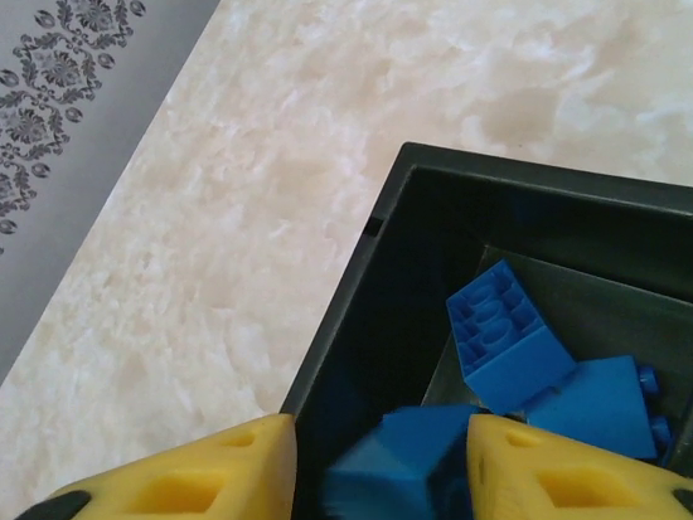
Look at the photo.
How much do the fingers need to go left or right to get in line with the blue brick at (597, 407)?
right: 7.1cm
How far should I advance the hand so its fingertips are level with the blue lego at (513, 356)?
about 5.9cm
does the gripper's pointing line pass within 2.6cm of the blue lego at (513, 356)
nope
how far till the fingertips are even with the blue brick at (597, 407)
about 5.4cm
